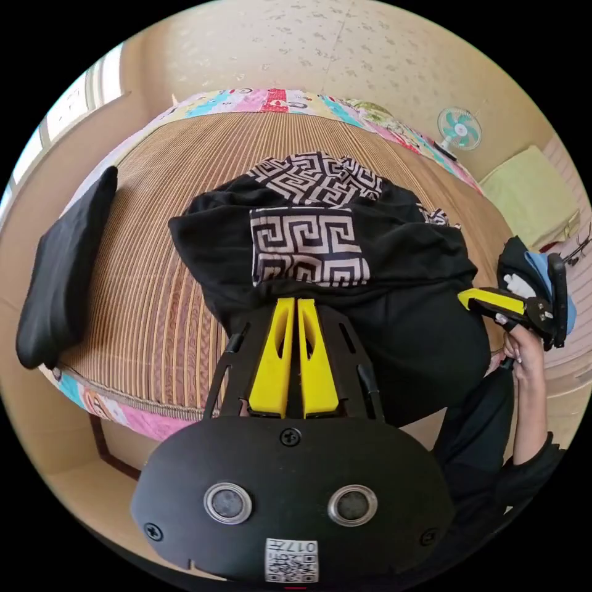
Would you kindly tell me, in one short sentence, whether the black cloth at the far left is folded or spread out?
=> It is folded.
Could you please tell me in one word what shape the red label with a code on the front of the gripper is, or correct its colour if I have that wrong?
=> White
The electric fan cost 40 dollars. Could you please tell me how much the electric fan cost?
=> 40 dollars
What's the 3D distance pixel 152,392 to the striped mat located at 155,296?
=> about 107 mm
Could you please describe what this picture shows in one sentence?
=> A fisheye view shows a gripper in front of a black garment with a geometric key pattern lying on a mat-covered bed, while a person at the right holds another gripper.
